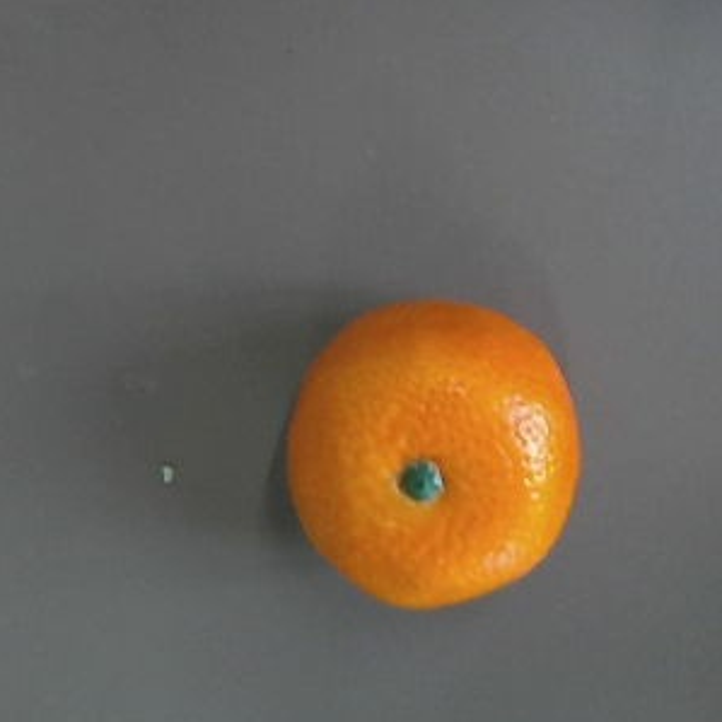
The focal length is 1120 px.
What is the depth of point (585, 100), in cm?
29.1
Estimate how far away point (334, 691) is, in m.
0.310
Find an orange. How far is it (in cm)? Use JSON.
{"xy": [431, 426], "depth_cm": 24.8}
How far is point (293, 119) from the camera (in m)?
0.300
